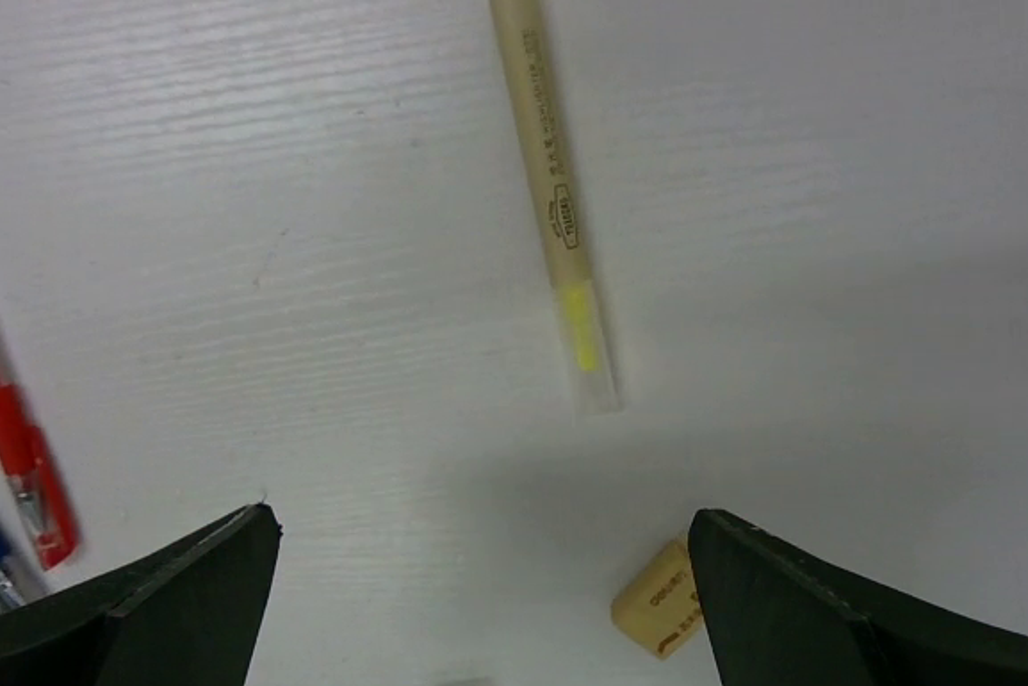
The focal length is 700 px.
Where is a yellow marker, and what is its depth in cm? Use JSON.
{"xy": [542, 150], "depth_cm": 18.6}
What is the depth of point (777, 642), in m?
0.104
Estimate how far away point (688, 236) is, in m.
0.193
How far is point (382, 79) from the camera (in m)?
0.189
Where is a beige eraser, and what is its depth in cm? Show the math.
Location: (656, 610)
Opposite edges: (639, 573), (696, 630)
Span in the image = sqrt((696 - 639)^2 + (630 - 573)^2) = 81 px
Real span: about 2.4 cm
Depth = focal length * real span / span in the image = 700 * 2.4 / 81 = 20.7 cm
